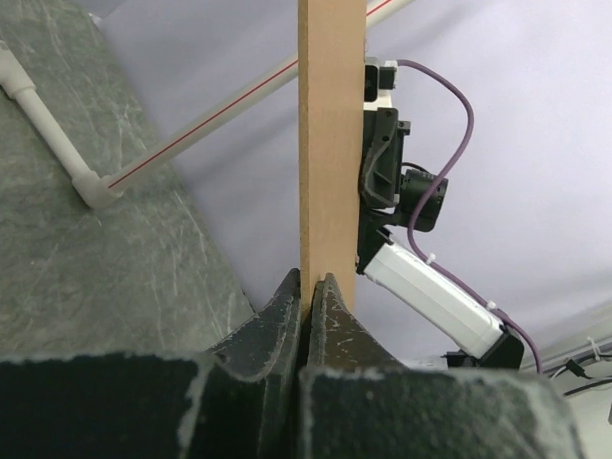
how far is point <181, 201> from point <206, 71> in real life 26.7 cm
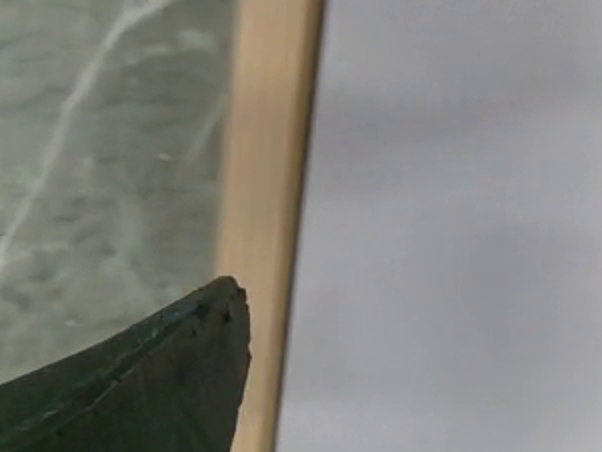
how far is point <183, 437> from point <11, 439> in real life 3.7 cm
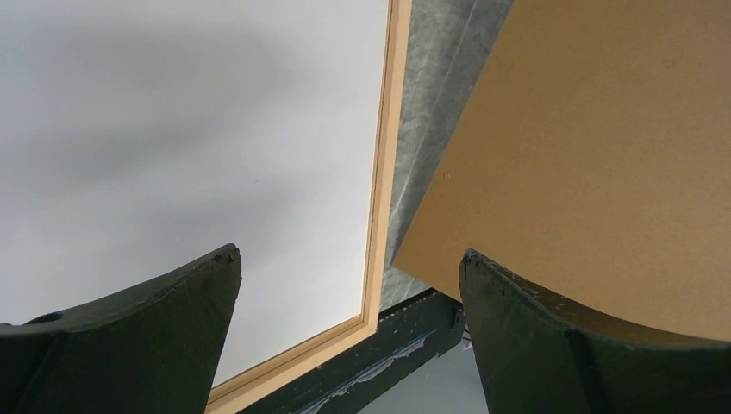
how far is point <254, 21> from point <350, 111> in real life 10.1 cm
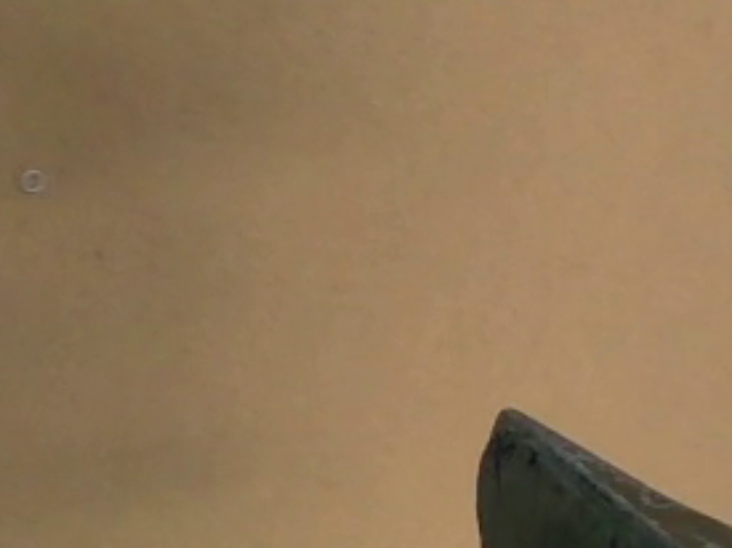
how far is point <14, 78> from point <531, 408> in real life 16.5 cm
